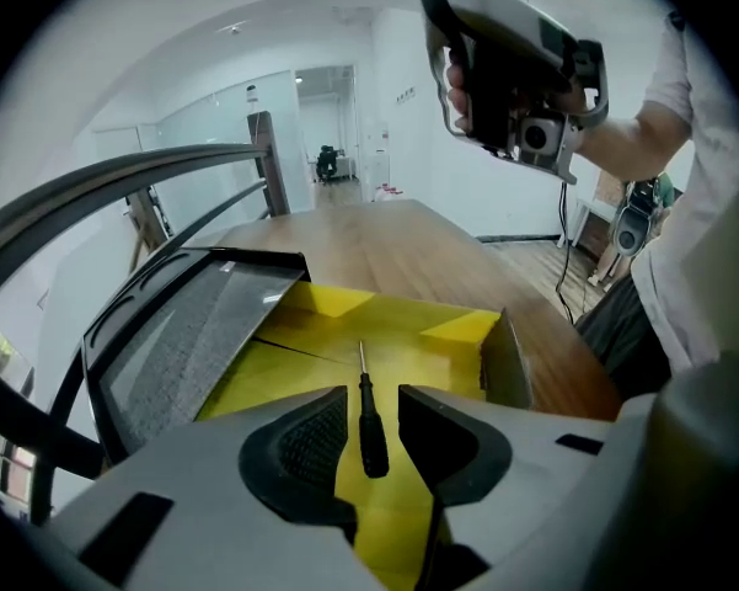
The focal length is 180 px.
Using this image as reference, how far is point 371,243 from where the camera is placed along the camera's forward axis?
0.349 m

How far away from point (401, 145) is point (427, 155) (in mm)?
673

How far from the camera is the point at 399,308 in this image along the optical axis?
0.566 ft

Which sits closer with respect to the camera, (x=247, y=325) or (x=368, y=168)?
(x=247, y=325)

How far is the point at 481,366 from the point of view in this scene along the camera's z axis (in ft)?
0.508

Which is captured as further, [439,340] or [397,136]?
[397,136]

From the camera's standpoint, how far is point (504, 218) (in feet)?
6.117

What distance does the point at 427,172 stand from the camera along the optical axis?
5.296ft

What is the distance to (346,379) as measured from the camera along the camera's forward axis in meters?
0.154

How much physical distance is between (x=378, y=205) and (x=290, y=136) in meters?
3.524

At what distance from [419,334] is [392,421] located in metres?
0.088

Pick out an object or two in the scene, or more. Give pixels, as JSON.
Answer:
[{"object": "small black-handled screwdriver", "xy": [371, 438]}]

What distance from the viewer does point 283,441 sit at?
0.181ft

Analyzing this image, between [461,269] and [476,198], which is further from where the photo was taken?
[476,198]

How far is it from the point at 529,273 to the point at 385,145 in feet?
8.392

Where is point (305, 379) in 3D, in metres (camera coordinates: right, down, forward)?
(-0.058, 0.076, 0.154)

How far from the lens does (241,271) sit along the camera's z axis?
17.4 cm

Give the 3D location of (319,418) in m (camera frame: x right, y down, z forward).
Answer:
(-0.024, 0.059, 0.078)
